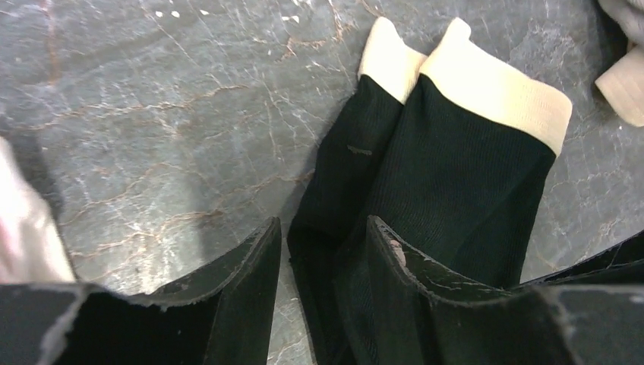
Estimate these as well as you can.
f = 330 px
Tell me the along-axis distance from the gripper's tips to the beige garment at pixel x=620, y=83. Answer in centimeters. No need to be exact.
12 cm.
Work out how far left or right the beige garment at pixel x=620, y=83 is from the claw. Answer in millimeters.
Right: 213 mm.
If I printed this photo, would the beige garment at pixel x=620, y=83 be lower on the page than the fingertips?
No.
